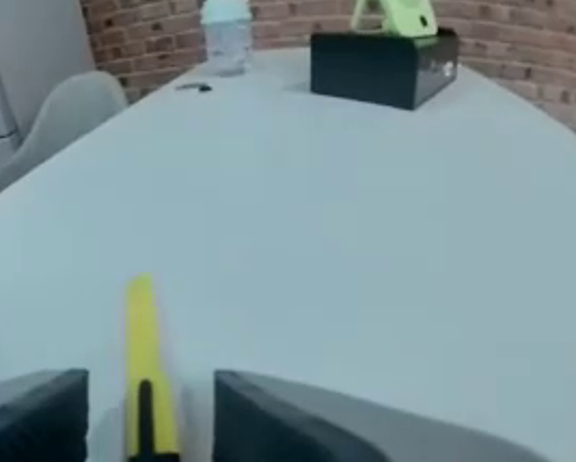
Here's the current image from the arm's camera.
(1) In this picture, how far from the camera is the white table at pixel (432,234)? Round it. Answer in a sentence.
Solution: The white table at pixel (432,234) sits about 0.21 meters away.
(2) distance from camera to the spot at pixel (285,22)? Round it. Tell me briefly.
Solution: Close to 0.98 meters.
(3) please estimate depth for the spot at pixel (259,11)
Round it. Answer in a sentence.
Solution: It's about 0.95 meters away.
